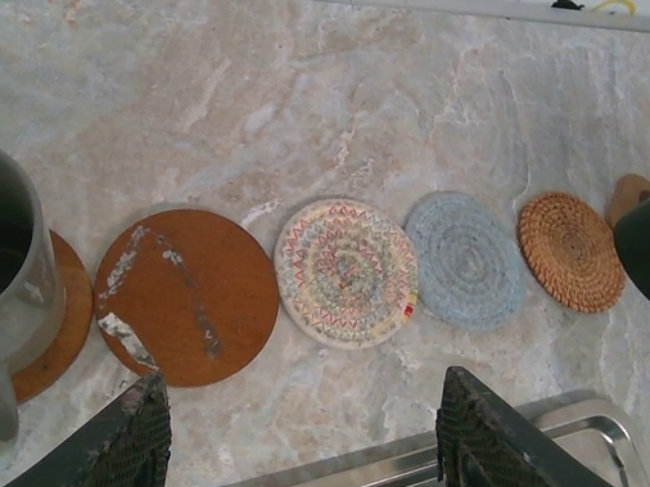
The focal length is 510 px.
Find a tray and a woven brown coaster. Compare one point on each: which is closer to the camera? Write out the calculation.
Tray: at (402, 478), depth ≈ 30.3 cm
Woven brown coaster: at (572, 249), depth ≈ 42.0 cm
Compare the depths: 30.3 < 42.0
Answer: tray
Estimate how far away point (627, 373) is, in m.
0.394
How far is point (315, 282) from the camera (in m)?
0.335
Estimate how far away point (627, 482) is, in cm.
35.3
